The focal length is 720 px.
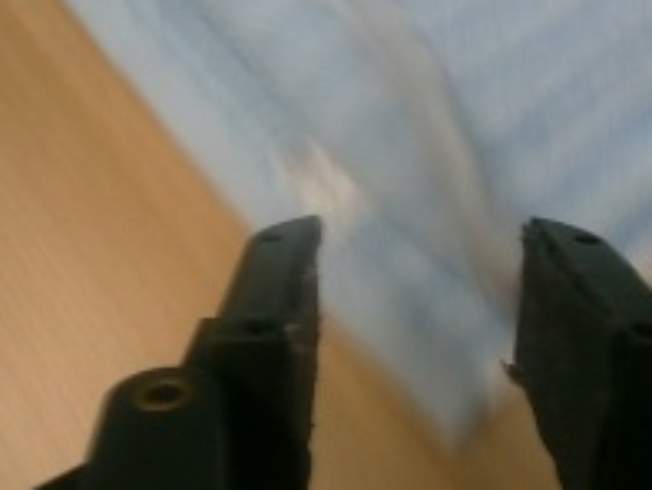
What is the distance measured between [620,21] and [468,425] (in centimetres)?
12.1

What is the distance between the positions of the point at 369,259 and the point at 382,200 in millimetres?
16

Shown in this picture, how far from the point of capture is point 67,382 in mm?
169

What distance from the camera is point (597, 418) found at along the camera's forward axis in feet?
0.25

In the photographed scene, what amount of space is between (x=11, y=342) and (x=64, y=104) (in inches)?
2.75

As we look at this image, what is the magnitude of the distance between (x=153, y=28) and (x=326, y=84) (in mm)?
57

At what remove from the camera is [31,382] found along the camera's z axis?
17.0 centimetres

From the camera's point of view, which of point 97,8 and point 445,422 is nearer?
point 445,422

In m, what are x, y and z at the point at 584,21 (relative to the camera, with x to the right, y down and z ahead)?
(0.072, -0.062, 0.198)

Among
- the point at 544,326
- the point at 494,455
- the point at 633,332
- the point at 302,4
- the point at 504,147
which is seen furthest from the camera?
the point at 302,4

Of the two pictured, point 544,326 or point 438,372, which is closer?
point 544,326

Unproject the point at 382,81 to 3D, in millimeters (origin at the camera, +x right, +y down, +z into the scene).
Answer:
(15, -44, 194)

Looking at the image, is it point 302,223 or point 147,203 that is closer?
point 302,223

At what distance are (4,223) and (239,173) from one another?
63mm

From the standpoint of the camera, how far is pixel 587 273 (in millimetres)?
88

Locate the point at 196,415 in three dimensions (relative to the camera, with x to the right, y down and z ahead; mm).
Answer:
(-12, 16, 70)

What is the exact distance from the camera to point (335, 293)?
0.17 m

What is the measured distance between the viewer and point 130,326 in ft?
0.57

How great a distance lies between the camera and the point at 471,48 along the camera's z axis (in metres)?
0.20

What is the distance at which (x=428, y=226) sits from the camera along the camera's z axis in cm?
17.5

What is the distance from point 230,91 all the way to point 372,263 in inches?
2.61

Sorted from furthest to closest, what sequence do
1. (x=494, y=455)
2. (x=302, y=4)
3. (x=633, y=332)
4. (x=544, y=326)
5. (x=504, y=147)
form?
1. (x=302, y=4)
2. (x=504, y=147)
3. (x=494, y=455)
4. (x=544, y=326)
5. (x=633, y=332)

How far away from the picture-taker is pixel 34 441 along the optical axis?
0.537ft
